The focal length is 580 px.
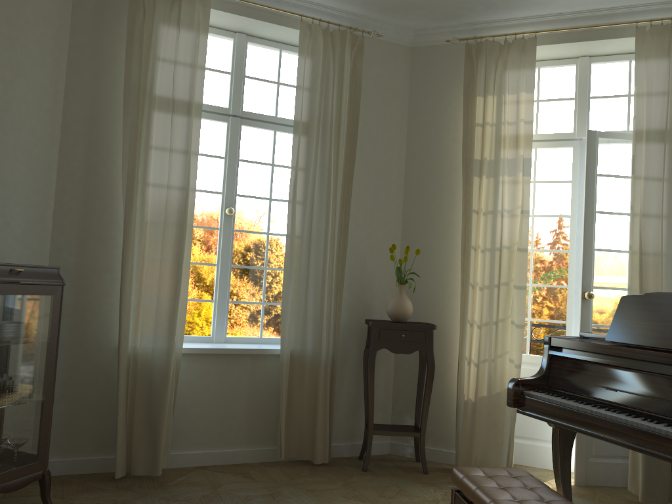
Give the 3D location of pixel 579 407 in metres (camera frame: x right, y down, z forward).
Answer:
(1.21, 0.77, 2.88)

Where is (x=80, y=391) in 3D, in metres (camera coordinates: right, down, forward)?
(-1.74, 0.95, 3.96)

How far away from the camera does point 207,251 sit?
465 centimetres

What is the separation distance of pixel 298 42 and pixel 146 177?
1.84m

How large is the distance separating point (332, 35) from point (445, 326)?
99.1 inches

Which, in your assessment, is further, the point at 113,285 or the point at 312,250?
the point at 312,250

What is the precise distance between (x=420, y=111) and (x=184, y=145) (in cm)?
207

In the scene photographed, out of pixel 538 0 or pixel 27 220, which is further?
pixel 538 0

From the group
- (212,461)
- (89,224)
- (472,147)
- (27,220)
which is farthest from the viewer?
(472,147)

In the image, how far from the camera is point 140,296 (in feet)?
13.2

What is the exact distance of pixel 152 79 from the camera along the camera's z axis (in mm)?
4034

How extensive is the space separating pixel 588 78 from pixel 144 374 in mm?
4165

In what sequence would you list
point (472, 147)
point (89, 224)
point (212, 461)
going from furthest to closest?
point (472, 147), point (212, 461), point (89, 224)

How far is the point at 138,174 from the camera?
4.02 metres

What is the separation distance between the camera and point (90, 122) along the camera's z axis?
4.04m

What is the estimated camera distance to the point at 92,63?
405 cm

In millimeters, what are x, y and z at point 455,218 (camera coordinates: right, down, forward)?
(994, -275, 4829)

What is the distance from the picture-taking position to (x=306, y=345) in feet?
14.6

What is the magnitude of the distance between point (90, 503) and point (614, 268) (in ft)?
13.0

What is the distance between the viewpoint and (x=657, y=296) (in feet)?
9.62

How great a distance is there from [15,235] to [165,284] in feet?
3.15

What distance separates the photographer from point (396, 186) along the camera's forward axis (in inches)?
196

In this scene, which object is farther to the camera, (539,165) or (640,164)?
(539,165)
